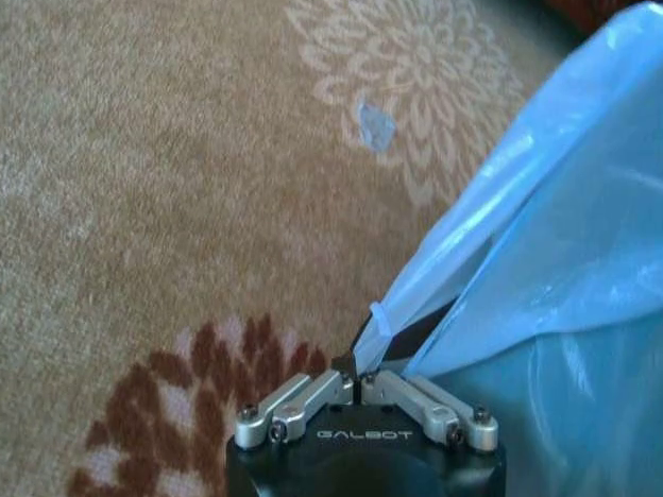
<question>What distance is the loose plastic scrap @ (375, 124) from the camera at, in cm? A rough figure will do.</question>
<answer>44cm.</answer>
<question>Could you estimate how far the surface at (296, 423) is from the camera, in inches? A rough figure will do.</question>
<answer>5in.</answer>
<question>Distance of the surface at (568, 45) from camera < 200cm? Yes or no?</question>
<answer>Yes.</answer>
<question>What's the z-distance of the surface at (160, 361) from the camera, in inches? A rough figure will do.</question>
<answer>10in.</answer>
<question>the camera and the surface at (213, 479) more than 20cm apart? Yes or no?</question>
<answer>Yes.</answer>
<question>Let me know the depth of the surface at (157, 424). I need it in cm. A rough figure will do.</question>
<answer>24cm.</answer>
